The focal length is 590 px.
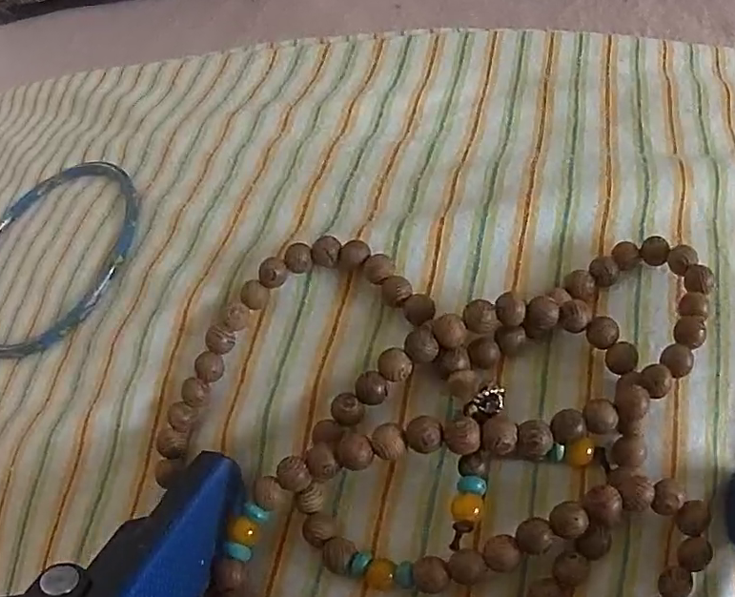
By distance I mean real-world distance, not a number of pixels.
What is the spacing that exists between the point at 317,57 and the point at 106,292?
3.97 inches

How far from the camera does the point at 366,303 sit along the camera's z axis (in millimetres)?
128

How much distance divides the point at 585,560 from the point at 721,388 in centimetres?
4.5

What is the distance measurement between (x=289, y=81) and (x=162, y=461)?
0.123 m

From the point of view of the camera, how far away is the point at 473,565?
0.092 metres

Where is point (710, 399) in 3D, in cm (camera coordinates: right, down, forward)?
(6.7, 2.0, 10.0)

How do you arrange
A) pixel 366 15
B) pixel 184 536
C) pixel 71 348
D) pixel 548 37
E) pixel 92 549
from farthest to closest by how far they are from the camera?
pixel 366 15 > pixel 548 37 > pixel 71 348 > pixel 92 549 > pixel 184 536

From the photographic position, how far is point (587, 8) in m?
0.184

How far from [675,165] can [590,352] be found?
59 millimetres

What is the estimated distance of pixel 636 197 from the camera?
12.8 cm

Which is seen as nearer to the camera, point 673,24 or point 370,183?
point 370,183

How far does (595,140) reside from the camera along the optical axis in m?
0.142

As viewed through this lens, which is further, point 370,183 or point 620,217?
point 370,183

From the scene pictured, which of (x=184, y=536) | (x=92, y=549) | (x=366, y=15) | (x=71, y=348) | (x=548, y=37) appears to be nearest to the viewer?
(x=184, y=536)

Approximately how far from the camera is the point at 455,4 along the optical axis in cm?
19.7

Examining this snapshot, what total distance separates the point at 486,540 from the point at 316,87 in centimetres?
14.0

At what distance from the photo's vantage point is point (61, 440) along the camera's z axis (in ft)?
0.417

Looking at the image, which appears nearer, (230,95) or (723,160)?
(723,160)

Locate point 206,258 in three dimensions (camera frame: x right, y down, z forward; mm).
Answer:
(-41, -10, 146)

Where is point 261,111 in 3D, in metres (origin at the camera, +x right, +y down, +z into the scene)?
(-0.034, -0.057, 0.174)

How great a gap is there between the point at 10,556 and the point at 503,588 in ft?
0.377

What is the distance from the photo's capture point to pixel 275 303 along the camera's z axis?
13.3 centimetres

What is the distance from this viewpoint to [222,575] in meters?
0.099
